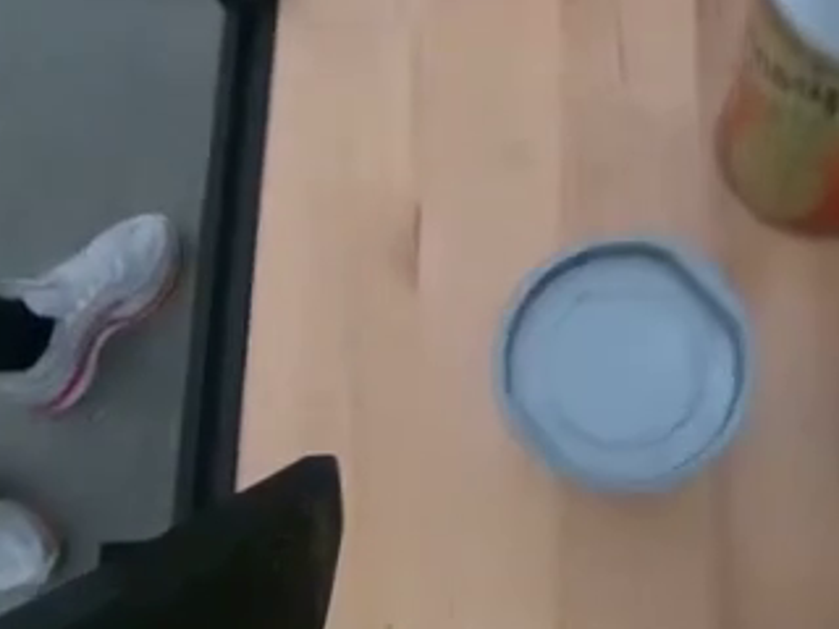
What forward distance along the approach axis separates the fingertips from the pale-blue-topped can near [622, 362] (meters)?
0.098m
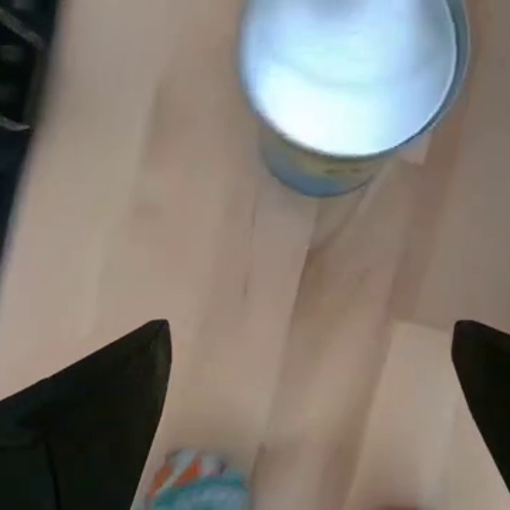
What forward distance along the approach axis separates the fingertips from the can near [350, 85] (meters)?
0.037m
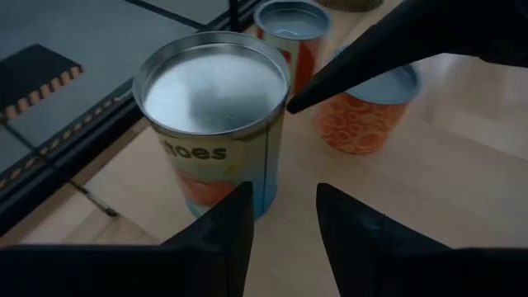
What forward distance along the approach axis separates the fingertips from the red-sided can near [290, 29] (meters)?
0.140m
